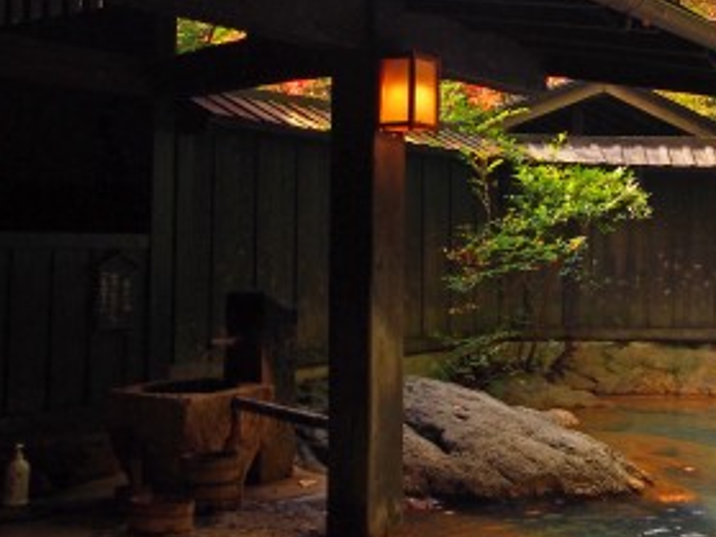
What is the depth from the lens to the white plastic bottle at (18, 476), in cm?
712.5
